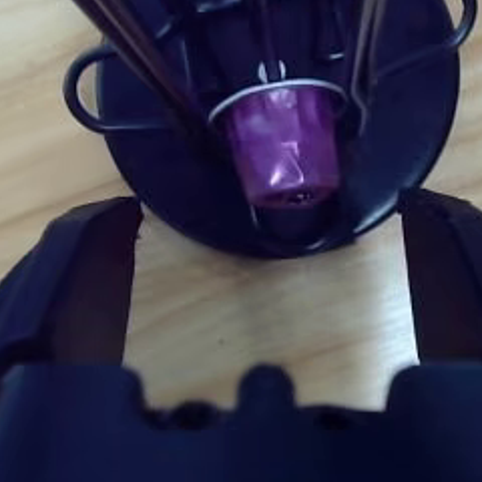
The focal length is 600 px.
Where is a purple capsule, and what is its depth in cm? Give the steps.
Location: (282, 151)
Opposite edges: (276, 83), (276, 209)
Size in the image = 209 - 83 = 126 px
Real size ≈ 3.1 cm
Distance = focal length × real size / size in the image = 600 × 3.1 / 126 = 14.8 cm
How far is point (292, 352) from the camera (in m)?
0.181
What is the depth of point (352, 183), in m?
0.177
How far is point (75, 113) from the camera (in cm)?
16.4
